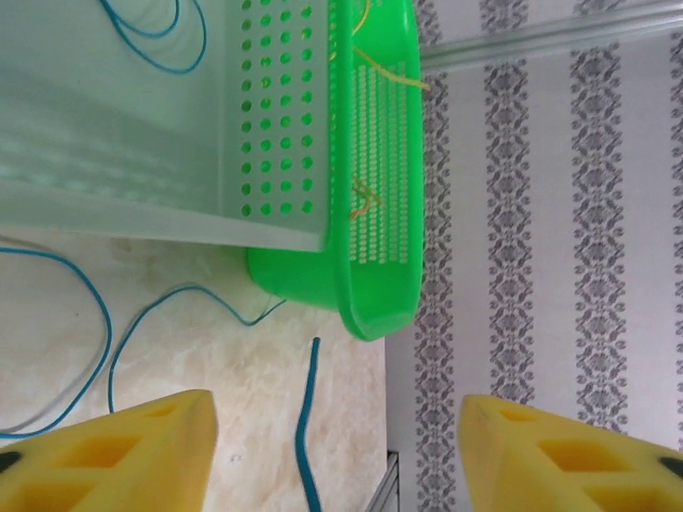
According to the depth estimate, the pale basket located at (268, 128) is 28 cm from the camera.
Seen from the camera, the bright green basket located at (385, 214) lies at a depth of 50 cm.
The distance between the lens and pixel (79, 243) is 20 cm.
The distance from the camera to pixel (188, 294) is 27 cm.
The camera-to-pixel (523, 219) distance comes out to 71 cm.
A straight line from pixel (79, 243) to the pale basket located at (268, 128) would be 14 cm long.
